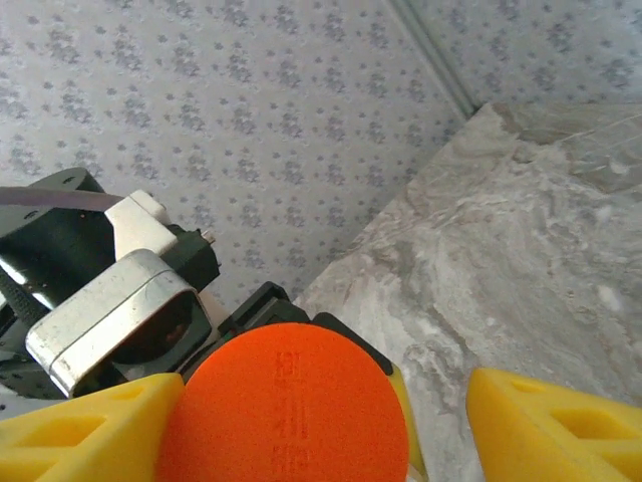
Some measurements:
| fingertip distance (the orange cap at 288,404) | 1.4 cm. |
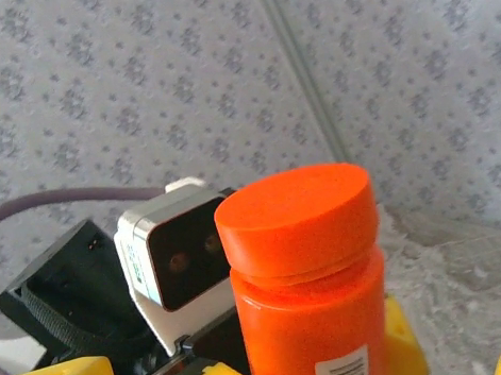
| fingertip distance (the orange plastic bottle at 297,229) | 3.6 cm. |
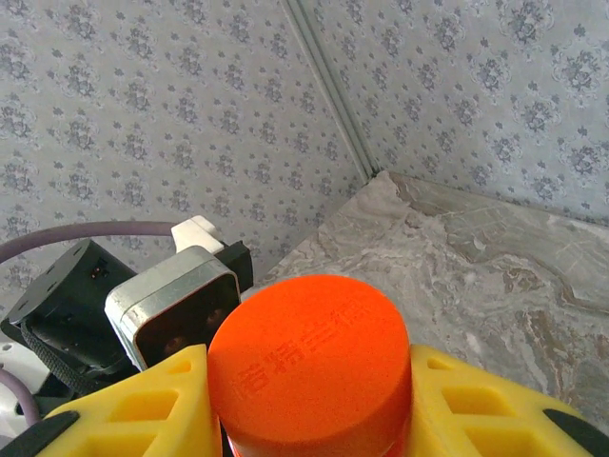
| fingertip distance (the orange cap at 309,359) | 1.3 cm. |
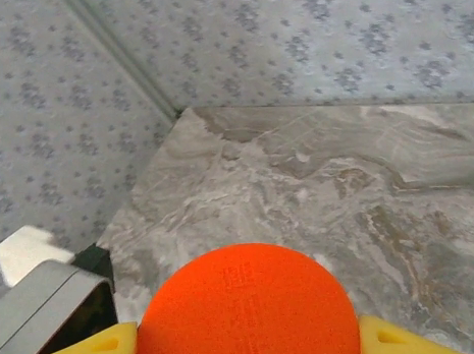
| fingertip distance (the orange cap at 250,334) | 1.3 cm. |
